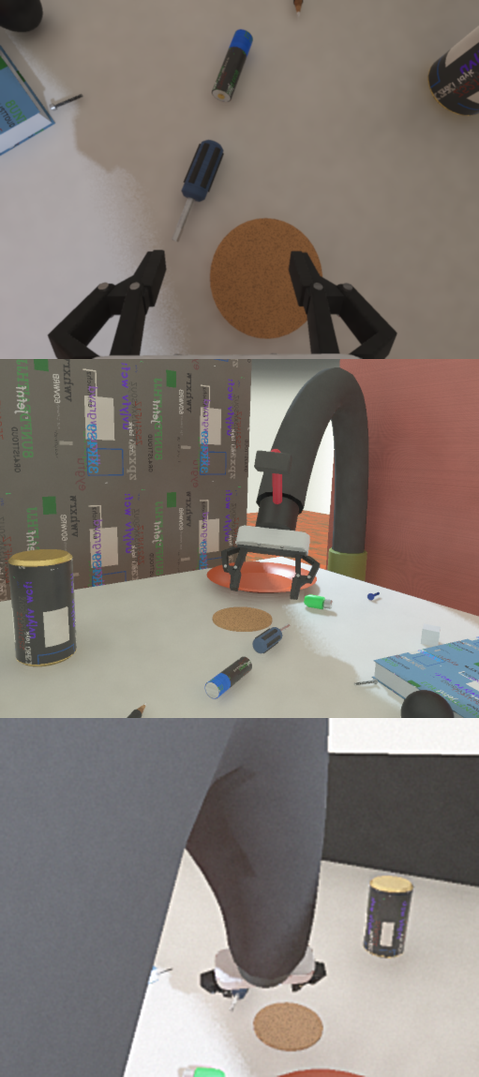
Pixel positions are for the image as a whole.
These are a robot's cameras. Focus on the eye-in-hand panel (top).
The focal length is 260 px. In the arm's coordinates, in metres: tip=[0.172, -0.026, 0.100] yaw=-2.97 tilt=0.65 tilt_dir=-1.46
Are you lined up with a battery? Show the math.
Battery: pixel (232, 66)
Spot straight below the gripper: (225, 256)
Offset right in the picture: about 0.003 m
Offset up in the picture: about 0.159 m
Picture right, in the arm's axes = (cos(yaw), sin(yaw)) = (cos(-2.97), sin(-2.97)) = (-0.985, -0.171)
Picture up, in the arm's axes = (-sin(yaw), cos(yaw)) = (0.171, -0.985)
Move = offset right * picture right + offset up * picture up = 0.003 * (-0.985, -0.171) + 0.159 * (0.171, -0.985) = (0.024, -0.157) m
New position = tip + move = (0.172, -0.026) + (0.024, -0.157) = (0.196, -0.183) m
Distance to move = sqrt(0.024^2 + (-0.157)^2) = 0.159 m
Lined up (within 0.02 m)? 0.159 >= 0.02, so no
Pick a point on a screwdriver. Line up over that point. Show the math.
Screwdriver: pixel (199, 179)
Spot straight below the gripper: (225, 256)
Offset right in the picture: about -0.021 m
Offset up in the picture: about 0.057 m
Picture right, in the arm's axes = (cos(yaw), sin(yaw)) = (cos(-2.97), sin(-2.97)) = (-0.985, -0.171)
Picture up, in the arm's axes = (-sin(yaw), cos(yaw)) = (0.171, -0.985)
Move = offset right * picture right + offset up * picture up = -0.021 * (-0.985, -0.171) + 0.057 * (0.171, -0.985) = (0.030, -0.053) m
New position = tip + move = (0.172, -0.026) + (0.030, -0.053) = (0.202, -0.079) m
Distance to move = sqrt(0.030^2 + (-0.053)^2) = 0.061 m
Already lined up (within 0.02 m)? 0.061 >= 0.02, so no
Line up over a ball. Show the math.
Ball: pixel (20, 15)
Spot straight below the gripper: (225, 256)
Offset right in the picture: about -0.169 m
Offset up in the picture: about 0.189 m
Picture right, in the arm's axes = (cos(yaw), sin(yaw)) = (cos(-2.97), sin(-2.97)) = (-0.985, -0.171)
Picture up, in the arm's axes = (-sin(yaw), cos(yaw)) = (0.171, -0.985)
Move = offset right * picture right + offset up * picture up = -0.169 * (-0.985, -0.171) + 0.189 * (0.171, -0.985) = (0.199, -0.157) m
New position = tip + move = (0.172, -0.026) + (0.199, -0.157) = (0.371, -0.183) m
Distance to move = sqrt(0.199^2 + (-0.157)^2) = 0.253 m
Already lined up (within 0.02 m)? 0.253 >= 0.02, so no
